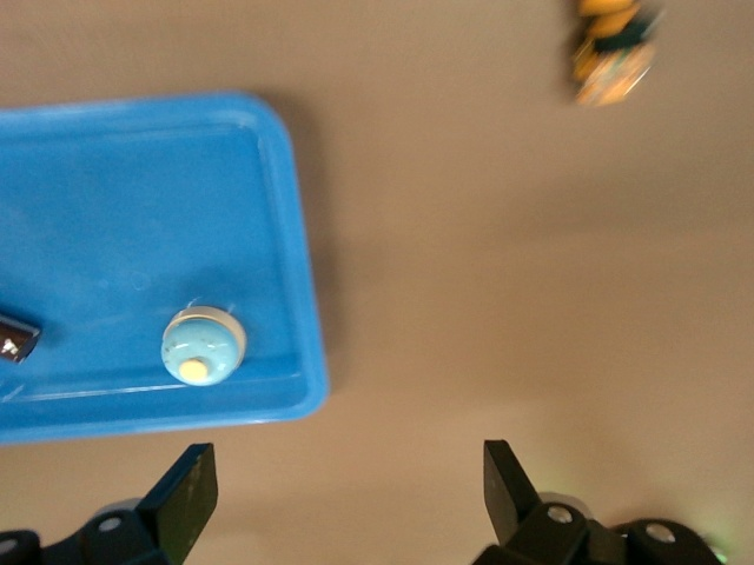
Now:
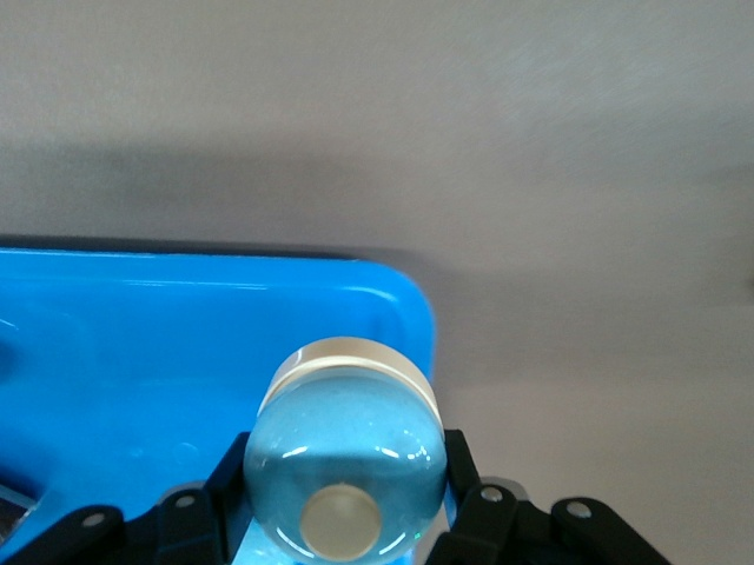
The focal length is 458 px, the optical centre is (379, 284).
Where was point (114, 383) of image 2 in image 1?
[73, 227]
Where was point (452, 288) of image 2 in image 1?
[315, 114]
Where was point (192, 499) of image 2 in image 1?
on the gripper
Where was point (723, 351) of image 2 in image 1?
[551, 145]
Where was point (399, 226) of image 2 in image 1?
[260, 65]
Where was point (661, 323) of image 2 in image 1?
[493, 125]
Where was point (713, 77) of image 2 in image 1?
out of view
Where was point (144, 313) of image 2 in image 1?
[80, 165]
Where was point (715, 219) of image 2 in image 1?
[519, 25]
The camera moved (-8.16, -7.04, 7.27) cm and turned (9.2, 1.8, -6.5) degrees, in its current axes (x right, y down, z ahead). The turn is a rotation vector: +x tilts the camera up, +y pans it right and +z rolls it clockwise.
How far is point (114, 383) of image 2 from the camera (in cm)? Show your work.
Match in image 1: (73, 227)
Lens distortion: small
With the camera's turn undone = (73, 227) rotated by (-9.2, -1.8, 6.5) degrees = (60, 265)
Disparity in y = 265 - 383 = -118 px
Pixels from centre = 265 - 284 = -19 px
Depth = (focal length * move down - pixels from centre * move ahead) / disparity = (458 * (-7.04) - (-19) * 7.27) / (-118) = (-3224.32 - (-138.13)) / (-118) = -3086.19 / (-118) = 26.2 cm
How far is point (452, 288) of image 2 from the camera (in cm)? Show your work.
Match in image 1: (315, 114)
Lens distortion: small
With the camera's turn undone = (315, 114) rotated by (-9.2, -1.8, 6.5) degrees = (318, 186)
Disparity in x = 318 - 452 = -134 px
Pixels from centre = 318 - 379 = -61 px
Depth = (focal length * move right - pixels from centre * move ahead) / disparity = (458 * (-8.16) - (-61) * 7.27) / (-134) = (-3737.28 - (-443.47)) / (-134) = -3293.81 / (-134) = 24.6 cm
